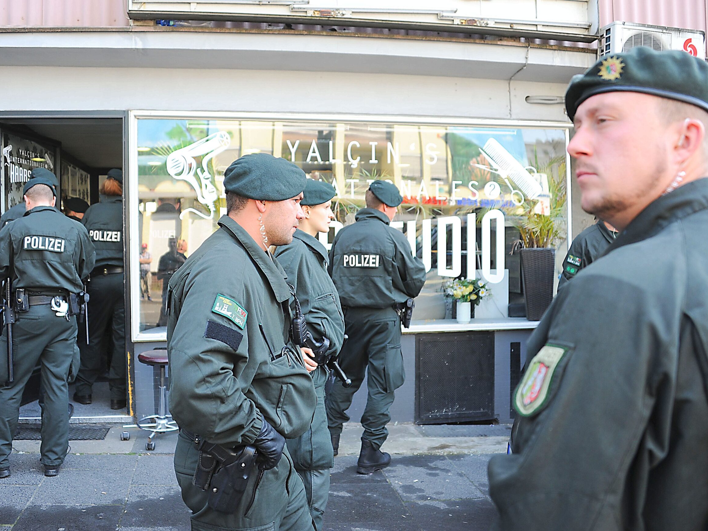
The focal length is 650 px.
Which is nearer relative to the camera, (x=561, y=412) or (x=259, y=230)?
(x=561, y=412)

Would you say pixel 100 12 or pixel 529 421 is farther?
pixel 100 12

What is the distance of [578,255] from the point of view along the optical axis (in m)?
4.57

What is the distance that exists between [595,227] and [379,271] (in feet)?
5.34

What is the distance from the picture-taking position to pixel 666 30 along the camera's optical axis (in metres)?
6.09

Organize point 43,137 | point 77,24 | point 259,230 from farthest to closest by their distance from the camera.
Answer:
point 43,137, point 77,24, point 259,230

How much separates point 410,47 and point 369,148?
1.08 meters

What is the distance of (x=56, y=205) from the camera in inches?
288

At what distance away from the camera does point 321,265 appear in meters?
3.88

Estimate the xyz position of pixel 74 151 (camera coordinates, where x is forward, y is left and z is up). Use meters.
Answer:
(8.71, 3.79, 1.54)

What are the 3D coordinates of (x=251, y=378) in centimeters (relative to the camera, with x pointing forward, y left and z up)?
(223, 35, -39)

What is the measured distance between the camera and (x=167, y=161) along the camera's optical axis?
600 centimetres

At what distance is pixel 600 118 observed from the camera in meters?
1.27

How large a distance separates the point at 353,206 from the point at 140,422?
282cm

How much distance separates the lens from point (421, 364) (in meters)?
6.31

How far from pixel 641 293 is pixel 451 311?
5583 millimetres

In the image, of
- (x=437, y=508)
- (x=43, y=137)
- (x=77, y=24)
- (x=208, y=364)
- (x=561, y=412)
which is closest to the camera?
(x=561, y=412)

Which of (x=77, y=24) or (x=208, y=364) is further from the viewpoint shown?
(x=77, y=24)

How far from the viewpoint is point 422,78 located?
6.29 metres

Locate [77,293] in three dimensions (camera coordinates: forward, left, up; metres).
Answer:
(5.07, 2.19, -0.22)

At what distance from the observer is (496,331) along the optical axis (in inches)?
256

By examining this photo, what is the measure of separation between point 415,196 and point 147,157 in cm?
261

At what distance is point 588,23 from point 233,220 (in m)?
5.07
